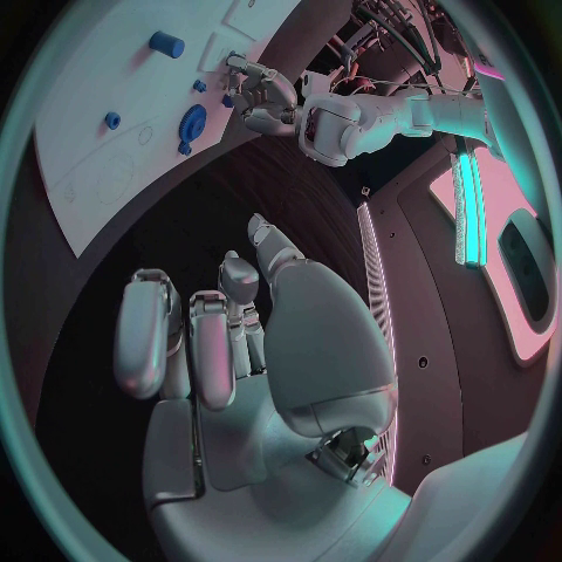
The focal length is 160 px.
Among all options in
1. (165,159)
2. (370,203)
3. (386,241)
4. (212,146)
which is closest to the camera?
(165,159)

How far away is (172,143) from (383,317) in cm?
181.7

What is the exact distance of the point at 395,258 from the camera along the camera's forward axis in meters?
1.602

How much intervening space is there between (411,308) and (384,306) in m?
0.309

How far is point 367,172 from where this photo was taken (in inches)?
96.67

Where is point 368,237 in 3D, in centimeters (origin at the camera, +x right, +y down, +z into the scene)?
(146.1, -56.4, 224.2)

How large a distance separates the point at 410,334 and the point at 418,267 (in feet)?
2.008

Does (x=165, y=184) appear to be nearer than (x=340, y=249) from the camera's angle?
Yes

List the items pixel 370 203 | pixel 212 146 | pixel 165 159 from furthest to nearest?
pixel 370 203, pixel 212 146, pixel 165 159

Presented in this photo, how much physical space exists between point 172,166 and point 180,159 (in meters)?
0.023

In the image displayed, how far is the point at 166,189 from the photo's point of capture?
283 millimetres

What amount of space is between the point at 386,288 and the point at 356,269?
0.404 meters

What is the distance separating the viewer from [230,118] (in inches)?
12.64

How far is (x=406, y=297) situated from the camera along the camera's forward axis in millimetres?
1258

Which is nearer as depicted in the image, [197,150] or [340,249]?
[197,150]

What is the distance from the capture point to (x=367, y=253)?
2.090 m

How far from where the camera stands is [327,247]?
1.292 metres

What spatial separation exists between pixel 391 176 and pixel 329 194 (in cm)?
163.3

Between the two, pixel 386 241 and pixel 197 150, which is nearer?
pixel 197 150

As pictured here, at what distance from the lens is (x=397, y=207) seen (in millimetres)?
1914

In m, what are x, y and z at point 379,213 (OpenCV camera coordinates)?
(1.736, -0.910, 2.237)

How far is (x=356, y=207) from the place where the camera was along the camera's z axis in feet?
9.479

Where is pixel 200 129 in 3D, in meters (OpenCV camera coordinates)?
(-0.138, -0.221, 0.217)
